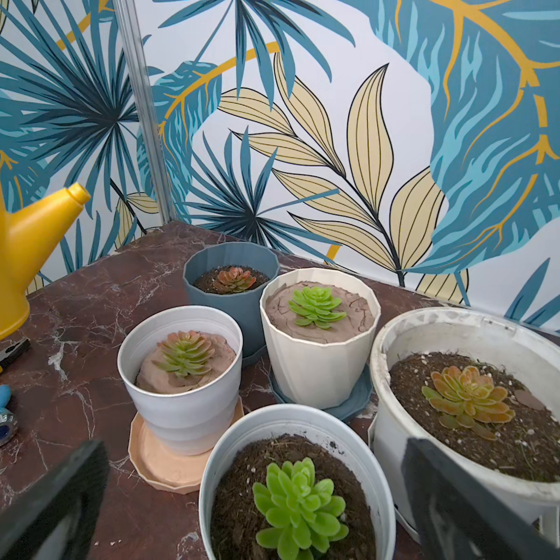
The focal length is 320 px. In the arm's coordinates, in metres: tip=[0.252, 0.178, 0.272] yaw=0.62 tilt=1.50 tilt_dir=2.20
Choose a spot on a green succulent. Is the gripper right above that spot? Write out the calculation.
Green succulent: pixel (297, 509)
Going straight down, the gripper lands: below the picture
Gap right in the picture ≈ 0.020 m
Gap up in the picture ≈ 0.049 m
Picture right, in the arm's axes = (cos(yaw), sin(yaw)) = (cos(0.62), sin(0.62)) = (0.814, 0.581)
Picture up, in the arm's axes = (-sin(yaw), cos(yaw)) = (-0.581, 0.814)
Move = gap right · picture right + gap up · picture up = 0.020 · (0.814, 0.581) + 0.049 · (-0.581, 0.814) = (-0.012, 0.052) m
New position = tip + move = (0.252, 0.178) + (-0.012, 0.052) = (0.240, 0.230) m
Distance to move = √((-0.012)² + 0.052²) = 0.053 m
Lined up (within 0.02 m)? 0.053 ≥ 0.02, so no
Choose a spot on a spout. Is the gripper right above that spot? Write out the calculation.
Spout: pixel (56, 208)
Going straight down, the gripper lands: below the picture
Gap right in the picture ≈ -0.160 m
Gap up in the picture ≈ 0.185 m
Picture right, in the arm's axes = (cos(yaw), sin(yaw)) = (cos(0.62), sin(0.62)) = (0.814, 0.581)
Picture up, in the arm's axes = (-sin(yaw), cos(yaw)) = (-0.581, 0.814)
Move = gap right · picture right + gap up · picture up = -0.160 · (0.814, 0.581) + 0.185 · (-0.581, 0.814) = (-0.238, 0.058) m
New position = tip + move = (0.252, 0.178) + (-0.238, 0.058) = (0.014, 0.236) m
Distance to move = √((-0.238)² + 0.058²) = 0.245 m
Lined up (within 0.02 m)? 0.245 ≥ 0.02, so no
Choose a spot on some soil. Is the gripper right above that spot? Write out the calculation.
Soil: pixel (249, 465)
Going straight down, the gripper lands: below the picture
Gap right in the picture ≈ -0.013 m
Gap up in the picture ≈ 0.093 m
Picture right, in the arm's axes = (cos(yaw), sin(yaw)) = (cos(0.62), sin(0.62)) = (0.814, 0.581)
Picture up, in the arm's axes = (-sin(yaw), cos(yaw)) = (-0.581, 0.814)
Move = gap right · picture right + gap up · picture up = -0.013 · (0.814, 0.581) + 0.093 · (-0.581, 0.814) = (-0.065, 0.068) m
New position = tip + move = (0.252, 0.178) + (-0.065, 0.068) = (0.187, 0.246) m
Distance to move = √((-0.065)² + 0.068²) = 0.094 m
Lined up (within 0.02 m)? 0.094 ≥ 0.02, so no
